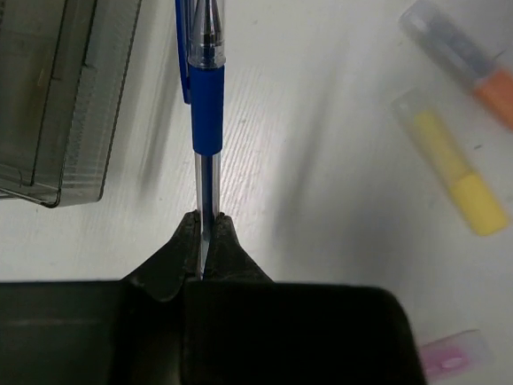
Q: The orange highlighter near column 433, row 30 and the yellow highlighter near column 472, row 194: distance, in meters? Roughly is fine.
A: 0.12 meters.
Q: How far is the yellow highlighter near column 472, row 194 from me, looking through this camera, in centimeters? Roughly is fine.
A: 24 centimeters.
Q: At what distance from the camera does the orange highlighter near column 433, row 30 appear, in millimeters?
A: 251 millimeters.
